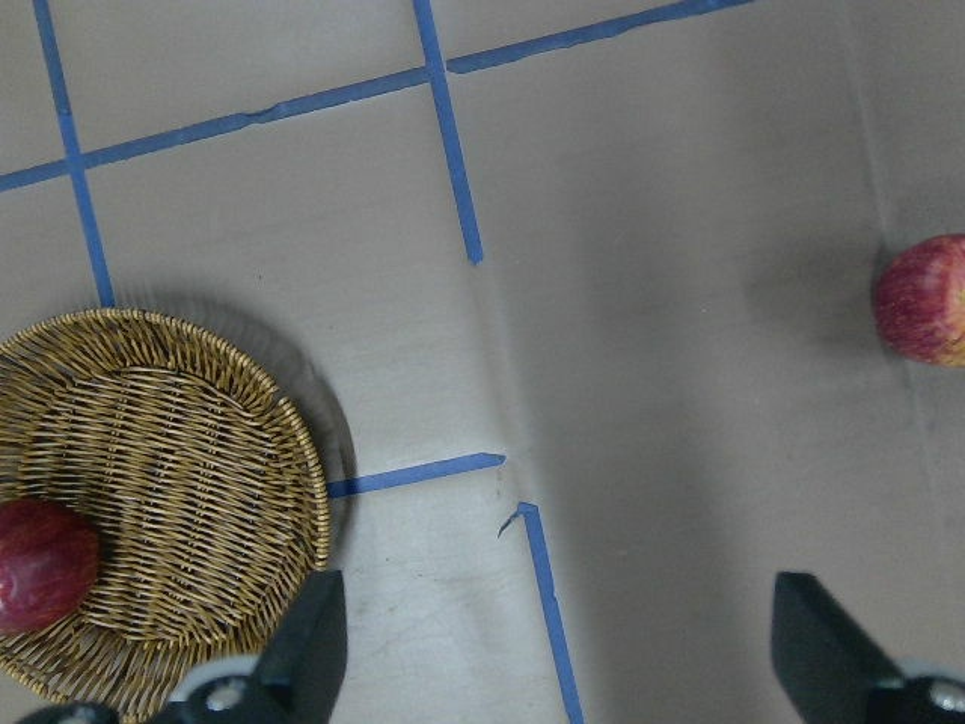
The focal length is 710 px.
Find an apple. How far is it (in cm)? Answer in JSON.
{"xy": [920, 293], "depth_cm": 35.7}
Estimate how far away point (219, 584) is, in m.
0.443
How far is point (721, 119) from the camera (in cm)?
41.2
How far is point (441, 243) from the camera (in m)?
0.429
